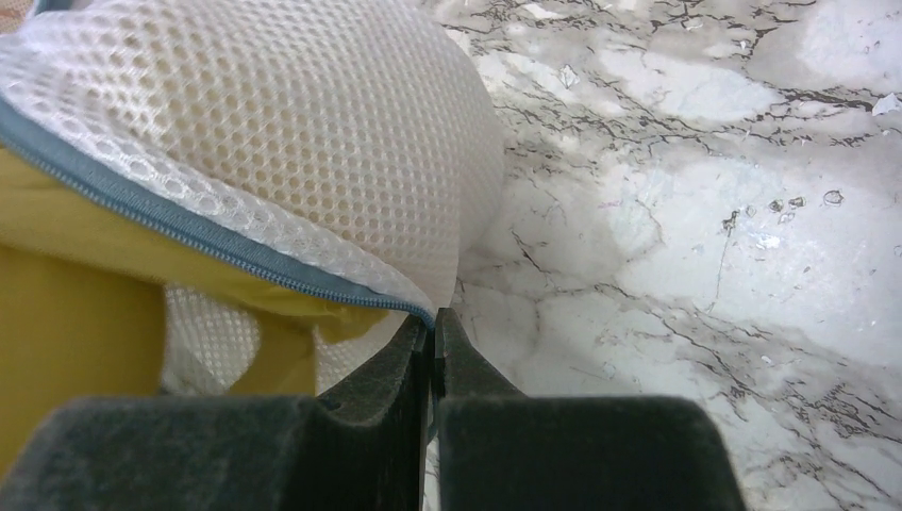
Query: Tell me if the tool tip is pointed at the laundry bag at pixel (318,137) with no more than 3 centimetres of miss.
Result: No.
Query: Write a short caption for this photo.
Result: A dark gripper holds the zipped edge of a white mesh bag over a marbled surface.
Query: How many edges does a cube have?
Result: Twelve edges.
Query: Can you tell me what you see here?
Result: I see my dark gripper fingers pinching the blue-grey zipped edge of a white mesh bag, with something mustard yellow next to it and a marble-patterned surface underneath.
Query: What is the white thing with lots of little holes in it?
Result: It looks like a mesh bag, the kind used for laundry.
